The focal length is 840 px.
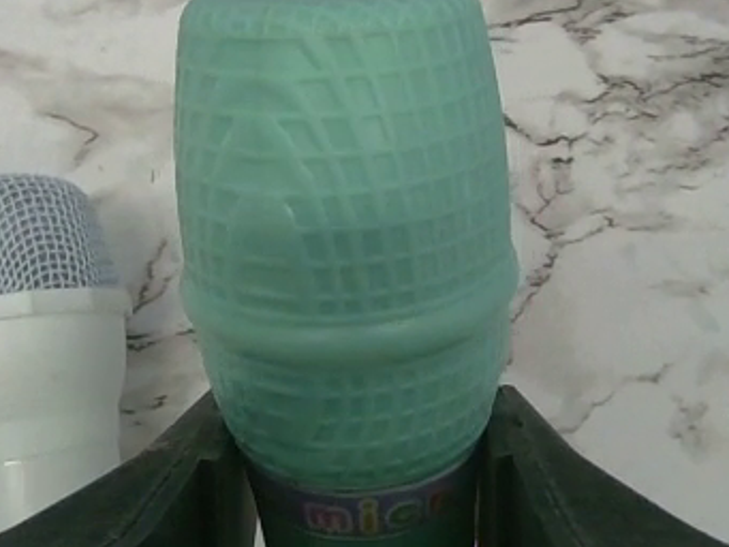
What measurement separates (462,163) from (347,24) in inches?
0.74

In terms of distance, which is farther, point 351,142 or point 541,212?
point 541,212

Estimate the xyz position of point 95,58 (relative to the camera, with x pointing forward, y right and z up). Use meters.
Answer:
(0.239, -0.075, 0.060)

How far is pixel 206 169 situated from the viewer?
0.295 feet

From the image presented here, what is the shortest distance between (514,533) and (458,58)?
51mm

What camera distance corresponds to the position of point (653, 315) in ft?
0.84

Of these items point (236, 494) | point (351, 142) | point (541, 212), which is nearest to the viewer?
point (351, 142)

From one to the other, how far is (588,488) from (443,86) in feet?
0.15

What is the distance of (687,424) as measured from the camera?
25.1 cm

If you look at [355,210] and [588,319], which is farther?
[588,319]

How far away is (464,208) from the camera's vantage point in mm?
91

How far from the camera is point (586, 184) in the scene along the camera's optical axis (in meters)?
0.26

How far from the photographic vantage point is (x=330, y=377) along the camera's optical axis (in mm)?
95

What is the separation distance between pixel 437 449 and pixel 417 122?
4.2 centimetres

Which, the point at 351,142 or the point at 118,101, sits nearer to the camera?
the point at 351,142

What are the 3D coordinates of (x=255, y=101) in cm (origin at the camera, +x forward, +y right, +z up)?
(8.4, -1.1, 1.7)

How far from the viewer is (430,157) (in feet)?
0.29

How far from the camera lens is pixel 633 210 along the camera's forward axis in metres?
0.26

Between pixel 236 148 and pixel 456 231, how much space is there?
25mm

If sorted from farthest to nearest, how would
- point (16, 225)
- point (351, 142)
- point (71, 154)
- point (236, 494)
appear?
point (71, 154)
point (16, 225)
point (236, 494)
point (351, 142)

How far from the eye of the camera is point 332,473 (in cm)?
10.4

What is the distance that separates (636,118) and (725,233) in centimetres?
4.7

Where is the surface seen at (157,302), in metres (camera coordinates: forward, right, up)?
(0.228, -0.055, -0.008)
